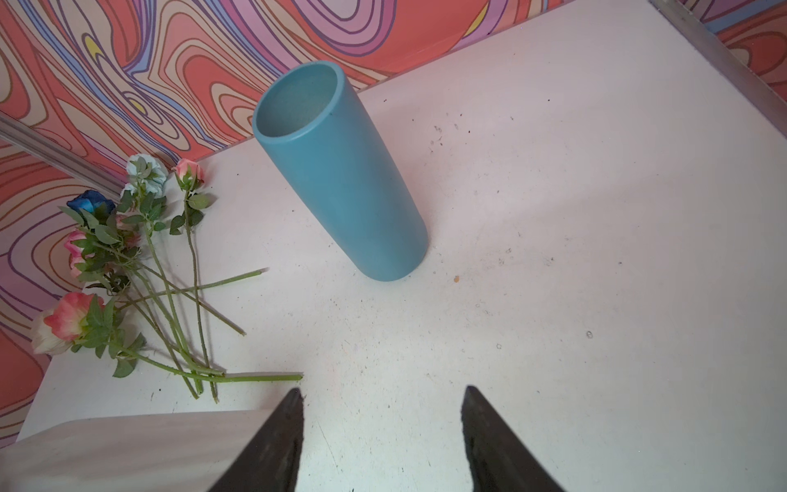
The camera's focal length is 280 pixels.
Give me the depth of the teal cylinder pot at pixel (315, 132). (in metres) Approximately 0.168 metres.
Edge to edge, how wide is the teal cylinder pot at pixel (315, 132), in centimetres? It measures about 7.7 centimetres.
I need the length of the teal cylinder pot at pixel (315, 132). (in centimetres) I'd guess 21.8 centimetres.
